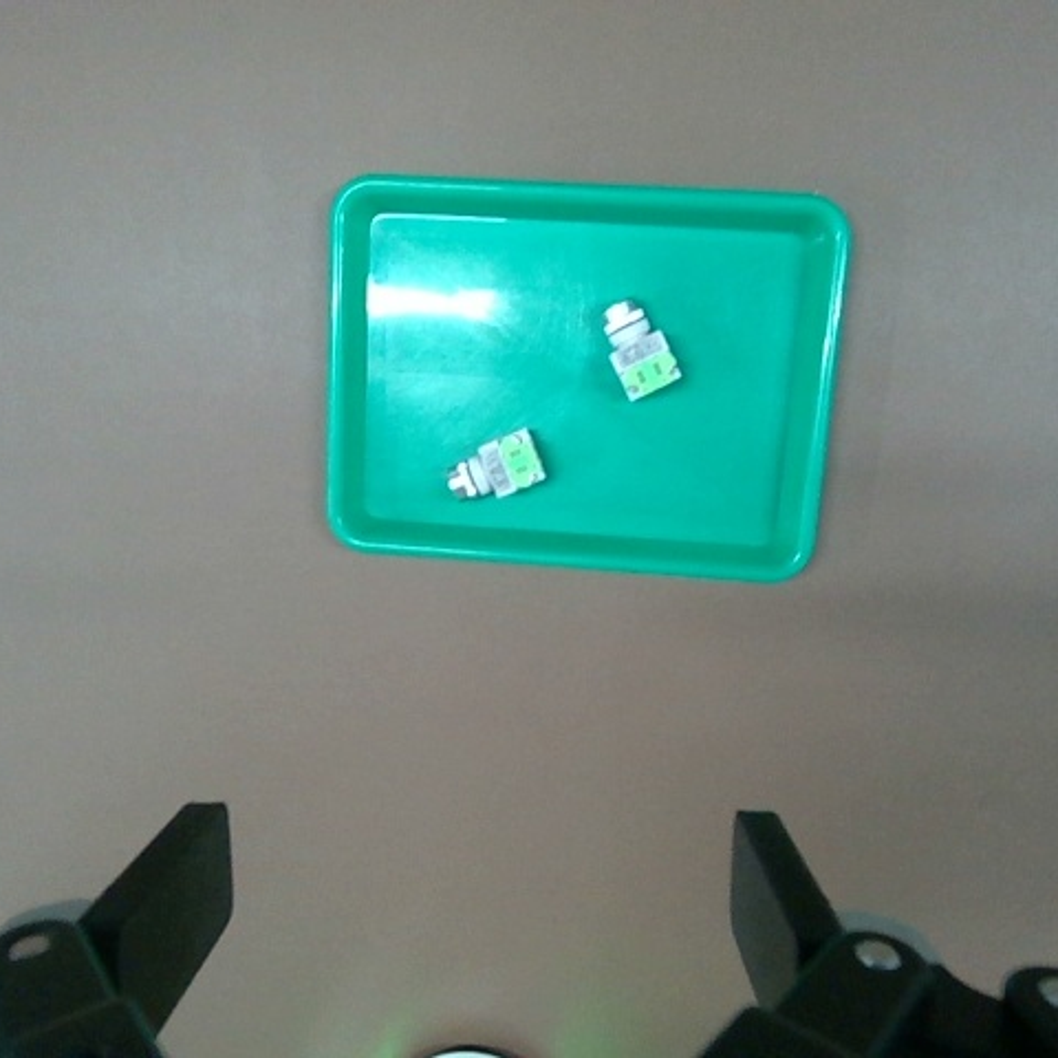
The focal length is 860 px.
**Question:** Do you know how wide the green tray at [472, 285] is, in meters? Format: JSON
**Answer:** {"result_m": 0.34}

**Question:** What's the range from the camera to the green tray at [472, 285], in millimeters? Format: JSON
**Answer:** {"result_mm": 587}

